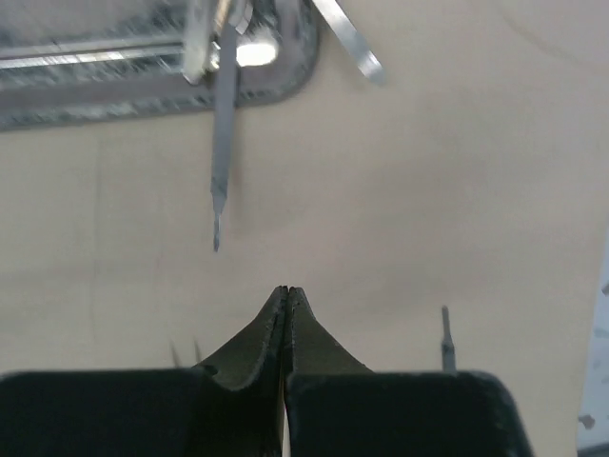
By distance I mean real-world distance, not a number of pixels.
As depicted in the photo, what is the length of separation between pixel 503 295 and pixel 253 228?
191mm

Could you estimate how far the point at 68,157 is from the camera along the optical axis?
21.2cm

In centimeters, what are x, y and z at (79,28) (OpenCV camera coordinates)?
(-12.3, -10.9, 19.6)

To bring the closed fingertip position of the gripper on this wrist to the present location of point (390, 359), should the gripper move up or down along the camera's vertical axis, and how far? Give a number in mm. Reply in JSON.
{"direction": "down", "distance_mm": 71}

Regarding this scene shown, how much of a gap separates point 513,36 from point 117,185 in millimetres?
256

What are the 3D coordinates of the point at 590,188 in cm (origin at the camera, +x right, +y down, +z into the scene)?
(19.8, -3.0, 26.0)

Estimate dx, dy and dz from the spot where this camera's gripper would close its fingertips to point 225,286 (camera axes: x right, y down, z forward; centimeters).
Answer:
(-4.8, 1.2, 9.7)

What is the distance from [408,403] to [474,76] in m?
0.244

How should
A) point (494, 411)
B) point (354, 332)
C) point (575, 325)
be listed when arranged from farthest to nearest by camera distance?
point (575, 325) > point (354, 332) > point (494, 411)

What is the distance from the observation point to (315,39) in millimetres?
209

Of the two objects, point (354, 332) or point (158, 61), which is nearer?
point (158, 61)

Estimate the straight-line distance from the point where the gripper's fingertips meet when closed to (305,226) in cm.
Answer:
9.7

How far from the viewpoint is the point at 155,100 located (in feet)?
0.686

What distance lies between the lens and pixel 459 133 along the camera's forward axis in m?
0.237

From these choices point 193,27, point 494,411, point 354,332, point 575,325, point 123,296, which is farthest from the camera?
point 575,325

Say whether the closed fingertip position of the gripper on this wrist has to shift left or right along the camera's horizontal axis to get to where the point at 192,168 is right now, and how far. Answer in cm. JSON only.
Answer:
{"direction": "left", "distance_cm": 6.3}

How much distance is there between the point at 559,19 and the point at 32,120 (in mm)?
315

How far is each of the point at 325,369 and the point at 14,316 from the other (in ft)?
0.823

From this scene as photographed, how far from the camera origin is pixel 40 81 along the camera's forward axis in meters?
0.200

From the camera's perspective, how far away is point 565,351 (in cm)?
29.7

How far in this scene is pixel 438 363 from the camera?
0.284m

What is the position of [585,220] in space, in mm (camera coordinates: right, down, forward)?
(200, -8, 266)

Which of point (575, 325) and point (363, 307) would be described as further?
point (575, 325)

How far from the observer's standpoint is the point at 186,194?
8.91 inches

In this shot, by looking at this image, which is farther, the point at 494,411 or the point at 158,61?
the point at 158,61

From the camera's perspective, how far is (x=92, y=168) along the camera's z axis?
216 mm

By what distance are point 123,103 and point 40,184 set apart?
6.9 centimetres
